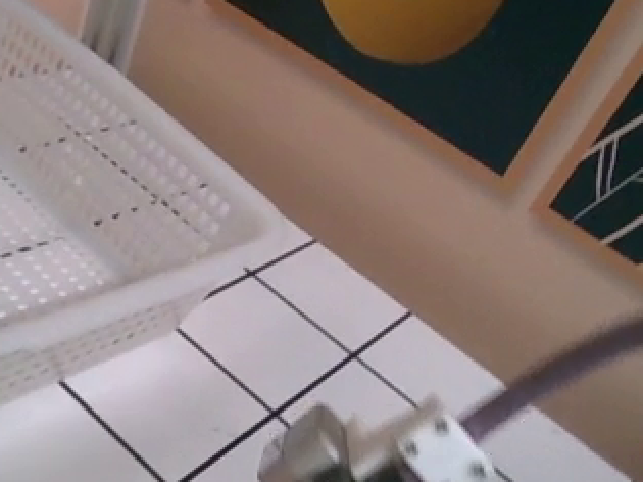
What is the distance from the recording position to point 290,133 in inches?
29.65

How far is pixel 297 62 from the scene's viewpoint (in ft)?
2.403

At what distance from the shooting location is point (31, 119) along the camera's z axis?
58.7cm

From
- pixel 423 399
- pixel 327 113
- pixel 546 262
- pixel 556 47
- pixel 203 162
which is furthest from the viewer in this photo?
pixel 327 113

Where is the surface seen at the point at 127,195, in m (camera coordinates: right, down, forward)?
(-0.135, -0.032, 0.553)

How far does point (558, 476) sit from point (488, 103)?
28.1 centimetres

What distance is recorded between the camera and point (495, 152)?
66.1 cm

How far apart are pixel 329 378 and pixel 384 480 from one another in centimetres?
35.8

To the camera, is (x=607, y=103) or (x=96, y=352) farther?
(x=607, y=103)

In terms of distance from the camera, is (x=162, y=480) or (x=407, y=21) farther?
(x=407, y=21)

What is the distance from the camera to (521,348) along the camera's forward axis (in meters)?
0.685

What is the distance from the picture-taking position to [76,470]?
1.343 ft

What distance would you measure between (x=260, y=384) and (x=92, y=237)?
0.519 ft

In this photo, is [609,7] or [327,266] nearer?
[609,7]

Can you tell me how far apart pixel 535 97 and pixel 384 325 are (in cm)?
20.1

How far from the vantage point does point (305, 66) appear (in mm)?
730

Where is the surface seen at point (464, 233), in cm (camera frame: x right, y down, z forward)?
(11.4, -0.4, 68.9)

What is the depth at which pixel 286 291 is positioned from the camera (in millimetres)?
620

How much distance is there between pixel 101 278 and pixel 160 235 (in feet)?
0.164

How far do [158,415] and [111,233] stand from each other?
14.9 cm

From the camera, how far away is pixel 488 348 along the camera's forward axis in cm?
70.7

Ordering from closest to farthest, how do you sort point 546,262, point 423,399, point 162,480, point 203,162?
point 162,480
point 203,162
point 423,399
point 546,262

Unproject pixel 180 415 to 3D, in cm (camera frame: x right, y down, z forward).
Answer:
(-8.4, 10.5, 47.2)
